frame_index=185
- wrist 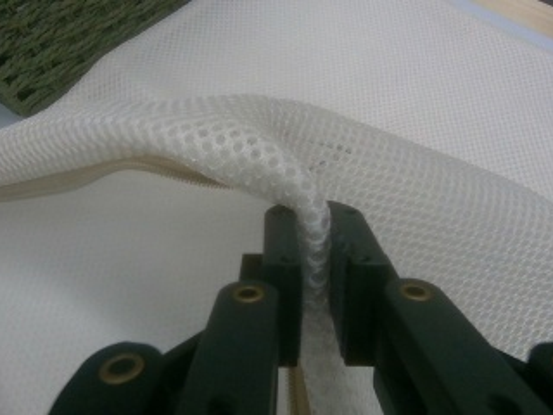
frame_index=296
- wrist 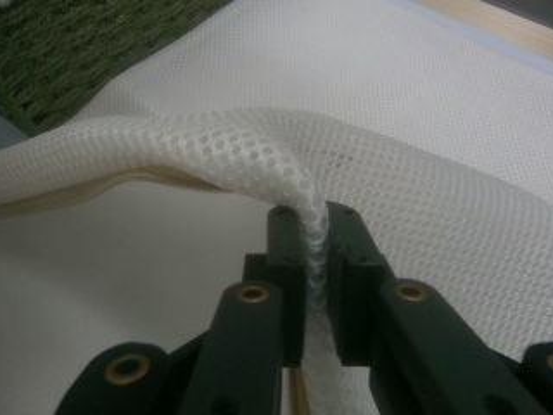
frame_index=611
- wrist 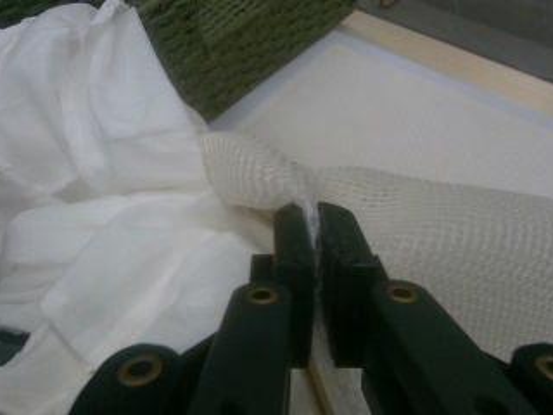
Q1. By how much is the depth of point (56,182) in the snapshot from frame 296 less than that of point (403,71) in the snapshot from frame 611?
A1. 265 mm.

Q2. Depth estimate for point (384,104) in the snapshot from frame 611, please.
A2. 374 mm.

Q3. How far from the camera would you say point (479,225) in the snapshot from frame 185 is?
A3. 151 mm.

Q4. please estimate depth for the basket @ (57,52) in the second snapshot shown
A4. 250 mm.

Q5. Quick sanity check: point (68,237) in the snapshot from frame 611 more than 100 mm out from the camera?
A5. Yes.

